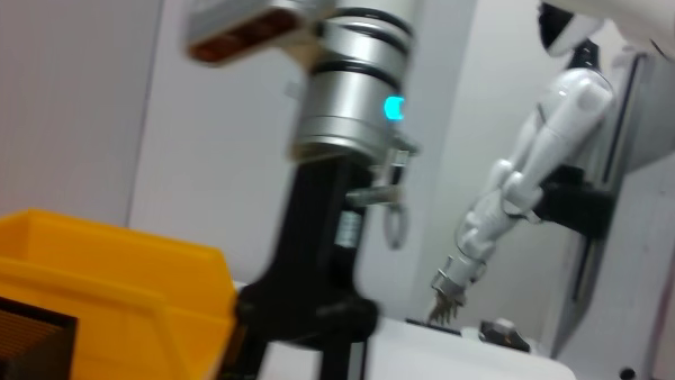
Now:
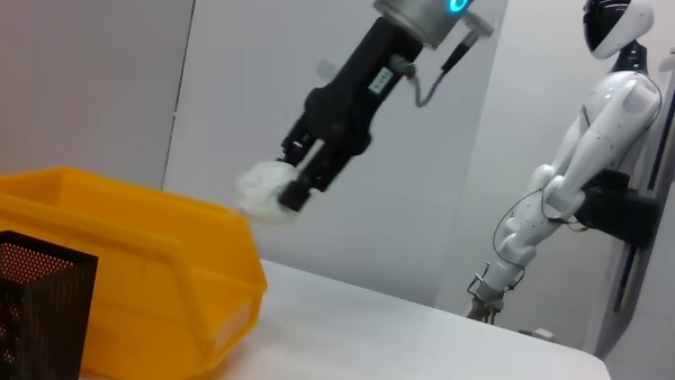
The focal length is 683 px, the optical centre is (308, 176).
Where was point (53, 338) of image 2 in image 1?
out of view
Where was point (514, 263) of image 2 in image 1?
[476, 258]
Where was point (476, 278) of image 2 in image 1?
[439, 273]
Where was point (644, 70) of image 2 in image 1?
[596, 67]
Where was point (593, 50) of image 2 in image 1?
[547, 47]
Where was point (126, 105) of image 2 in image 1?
[91, 132]
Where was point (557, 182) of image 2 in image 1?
[515, 179]
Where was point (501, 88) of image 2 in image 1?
[458, 84]
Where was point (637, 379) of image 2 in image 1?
[596, 366]
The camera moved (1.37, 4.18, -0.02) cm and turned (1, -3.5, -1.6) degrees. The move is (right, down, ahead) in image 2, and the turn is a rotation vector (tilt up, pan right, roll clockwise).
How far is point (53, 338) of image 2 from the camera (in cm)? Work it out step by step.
Same point in image 1: out of view, so can't triangulate
Depth ≈ 41.1 cm
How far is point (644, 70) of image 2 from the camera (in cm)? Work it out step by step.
Same point in image 1: (596, 67)
Lens distortion: small
Without the rotation = (596, 67) rotated by (-1, 3.5, 1.6) degrees = (649, 85)
Parallax in y = 85 - 70 = 15 px
Pixels from centre = 85 - 176 = -91 px
Depth = (focal length · move down - pixels from centre · move ahead) / parallax = (683 · 4.18 - (-91) · (-0.02)) / 15 = (2854.94 - 1.82) / 15 = 2853.12 / 15 = 190.2 cm
